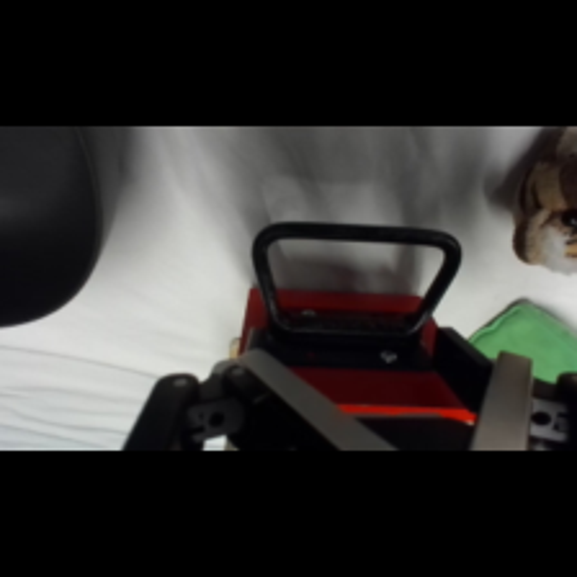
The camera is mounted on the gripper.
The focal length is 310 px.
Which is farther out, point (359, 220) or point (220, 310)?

point (220, 310)

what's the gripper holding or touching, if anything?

It doesn't look like it's gripping anything, though the fingers are over a red and black object and contact can't be ruled out.

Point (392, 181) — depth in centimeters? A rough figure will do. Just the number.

17

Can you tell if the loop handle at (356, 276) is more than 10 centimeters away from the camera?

yes

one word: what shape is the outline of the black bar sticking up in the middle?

Trapezoid

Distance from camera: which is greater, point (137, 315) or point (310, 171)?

point (137, 315)

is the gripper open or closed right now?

The gripper looks open, with a gap between its two fingers.

